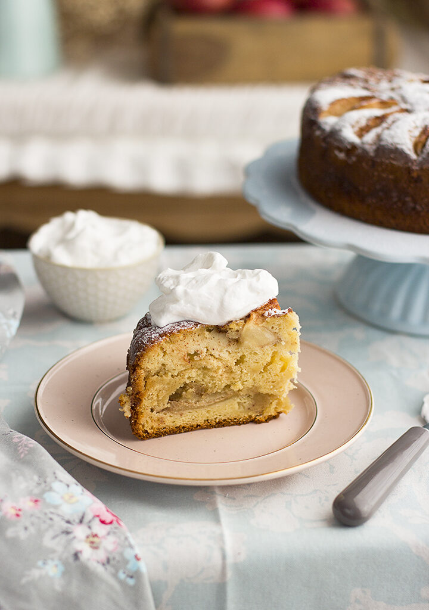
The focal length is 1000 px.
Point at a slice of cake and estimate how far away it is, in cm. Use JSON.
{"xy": [211, 363], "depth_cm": 60.7}
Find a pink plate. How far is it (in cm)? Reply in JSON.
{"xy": [201, 451], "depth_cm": 59.0}
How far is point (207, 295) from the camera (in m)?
0.60
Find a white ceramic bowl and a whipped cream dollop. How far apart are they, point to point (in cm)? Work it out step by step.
White ceramic bowl: pixel (97, 286), depth ≈ 71.7 cm
Whipped cream dollop: pixel (94, 240), depth ≈ 72.7 cm
Difference across the image ≈ 3.4 cm
Depth difference = 72.7 − 71.7 = 1.0 cm
Total distance = √(difference across the image² + depth difference²) = √(3.4² + 1.0²) = 3.5 cm
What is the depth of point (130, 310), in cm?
76.1
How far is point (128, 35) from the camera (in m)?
1.48
